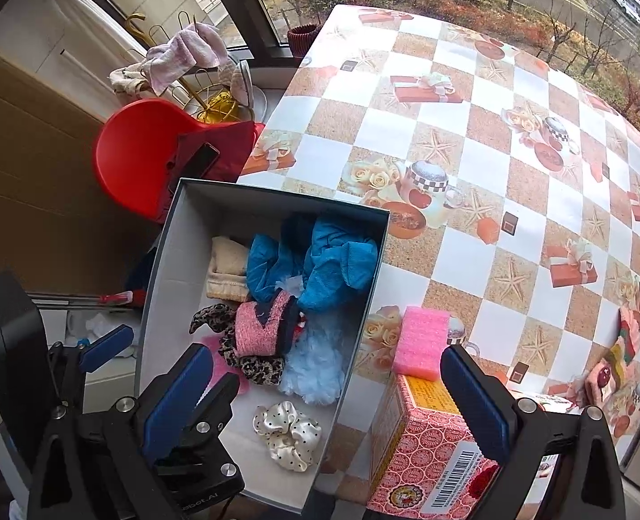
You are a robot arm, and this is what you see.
Which has the lower depth value, the patterned carton @ (430, 443) or pixel (120, 154)?
=> patterned carton @ (430, 443)
Check which of pixel (390, 439) and pixel (515, 268) is farther from the camera.
=> pixel (515, 268)
How much is the distance from pixel (346, 325) to the patterned carton @ (430, 443)? (Unit: centimeters)
=> 14.3
Along the viewing direction, how far away is pixel (180, 461)? (Unit: centimeters)
=> 9.2
